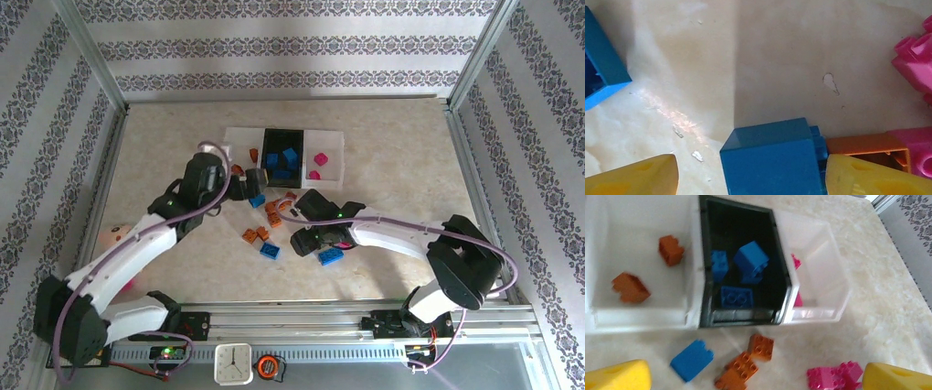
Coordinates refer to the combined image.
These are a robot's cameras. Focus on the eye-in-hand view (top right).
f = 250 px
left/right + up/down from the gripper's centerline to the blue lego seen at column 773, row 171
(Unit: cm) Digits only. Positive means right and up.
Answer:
0.8, -0.7
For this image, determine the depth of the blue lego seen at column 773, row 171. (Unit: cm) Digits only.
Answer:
9.9
